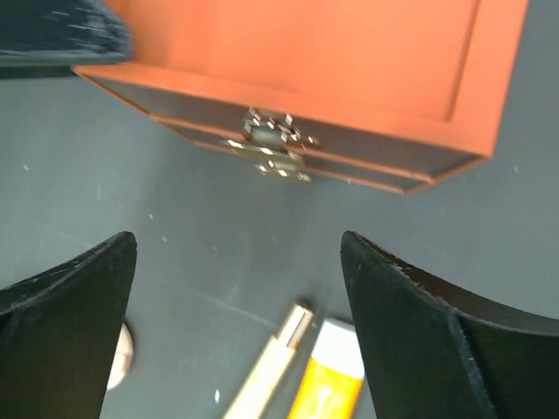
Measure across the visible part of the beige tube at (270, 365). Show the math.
True size ≈ 2.0 cm
Opposite edges: (259, 358), (284, 373)
Size in pixels = √((284 - 259)² + (373 - 358)²) = 29 px
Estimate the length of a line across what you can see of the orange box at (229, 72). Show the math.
True size ≈ 15.9 cm
Opposite edges: (78, 72), (510, 72)
Size in pixels = 510 - 78 = 432 px
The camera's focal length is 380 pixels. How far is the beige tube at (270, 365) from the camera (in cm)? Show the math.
Distance from the camera = focal length × true size / size in pixels = 380 × 2.0 / 29 = 26.2 cm
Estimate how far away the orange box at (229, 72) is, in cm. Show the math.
Distance from the camera = focal length × true size / size in pixels = 380 × 15.9 / 432 = 14.0 cm
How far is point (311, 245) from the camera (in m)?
0.28
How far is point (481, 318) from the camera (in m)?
0.07
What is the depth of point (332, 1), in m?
0.14
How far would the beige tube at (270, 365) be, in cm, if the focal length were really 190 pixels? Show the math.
Distance from the camera = focal length × true size / size in pixels = 190 × 2.0 / 29 = 13.1 cm
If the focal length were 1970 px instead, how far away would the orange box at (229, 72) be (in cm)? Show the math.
Distance from the camera = focal length × true size / size in pixels = 1970 × 15.9 / 432 = 72.5 cm
